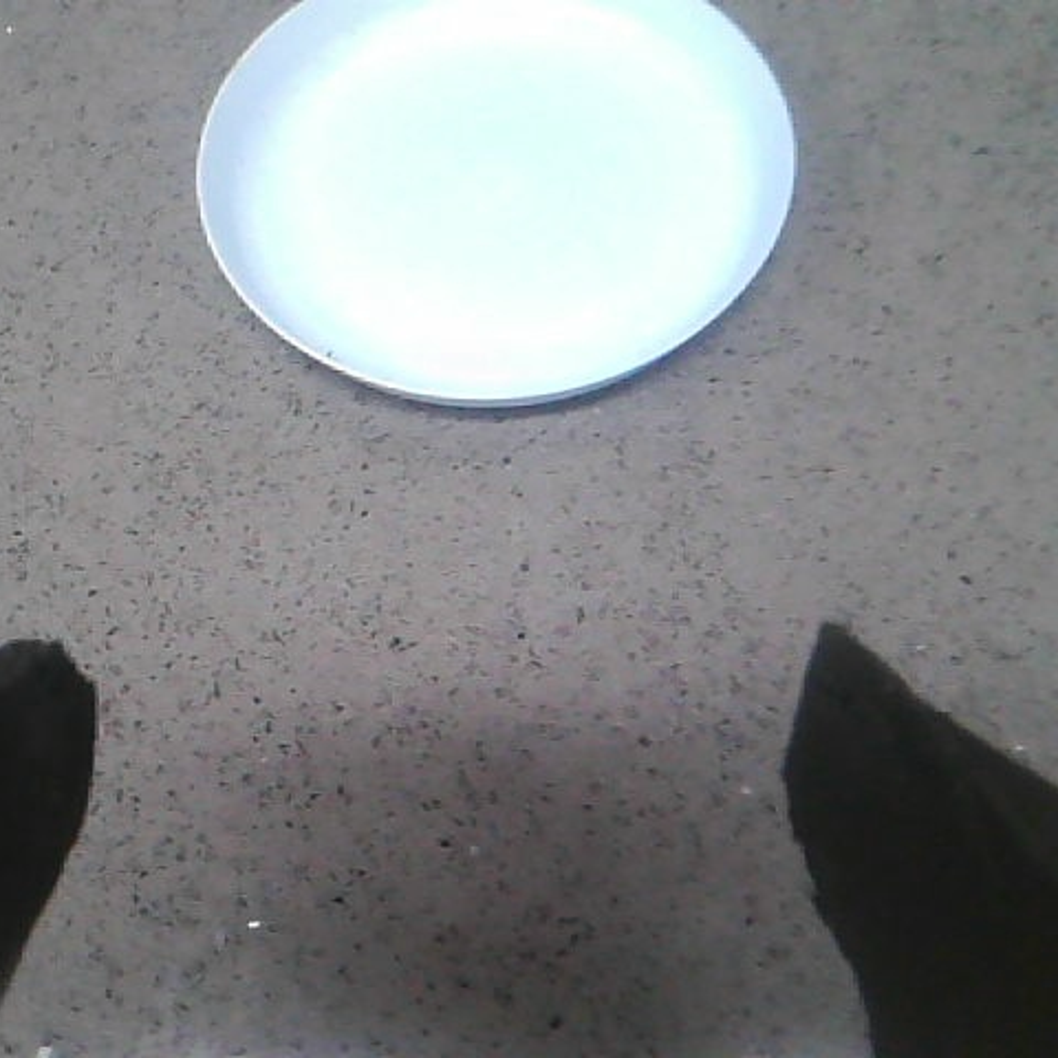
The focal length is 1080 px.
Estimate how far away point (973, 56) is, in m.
0.36
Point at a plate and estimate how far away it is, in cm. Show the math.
Position in the image: (497, 186)
Endpoints: (199, 203), (790, 203)
Apparent size = 790 - 199 = 591 px
Physical size ≈ 17.8 cm
Depth = focal length × physical size / apparent size = 1080 × 17.8 / 591 = 32.5 cm
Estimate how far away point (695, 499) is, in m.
0.30
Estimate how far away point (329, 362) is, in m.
0.30
